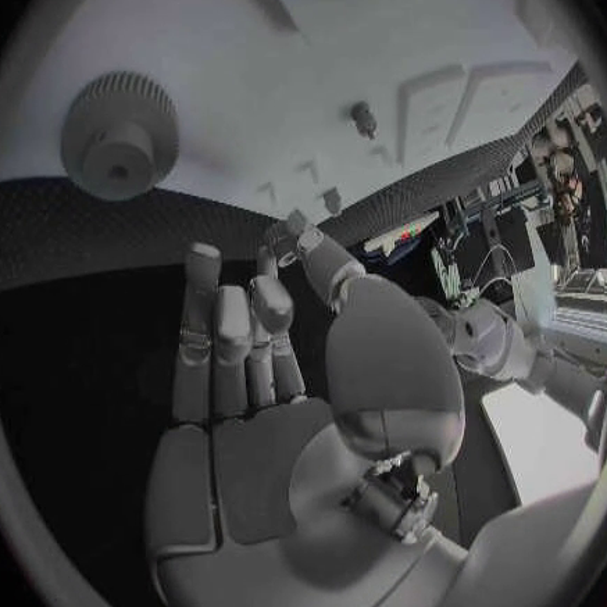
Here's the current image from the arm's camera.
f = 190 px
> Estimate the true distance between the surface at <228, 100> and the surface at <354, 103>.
The surface at <228, 100> and the surface at <354, 103> sit about 0.079 metres from each other.
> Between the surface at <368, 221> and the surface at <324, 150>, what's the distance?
The surface at <324, 150> lies at a distance from the surface at <368, 221> of about 0.324 metres.
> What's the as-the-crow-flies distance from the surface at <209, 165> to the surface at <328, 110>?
The surface at <209, 165> and the surface at <328, 110> are 0.084 metres apart.
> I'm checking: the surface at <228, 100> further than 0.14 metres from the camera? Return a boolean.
false
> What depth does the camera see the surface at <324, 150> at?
By my estimate, the surface at <324, 150> is 0.131 metres from the camera.
